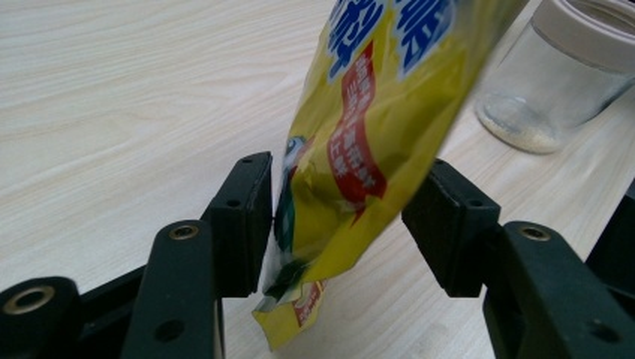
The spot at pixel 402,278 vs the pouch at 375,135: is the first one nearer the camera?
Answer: Nope.
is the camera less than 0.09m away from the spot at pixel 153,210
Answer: Nope.
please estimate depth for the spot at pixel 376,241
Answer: 186mm.
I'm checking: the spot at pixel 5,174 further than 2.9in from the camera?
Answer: Yep.
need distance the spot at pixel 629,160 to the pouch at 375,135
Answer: 335mm.
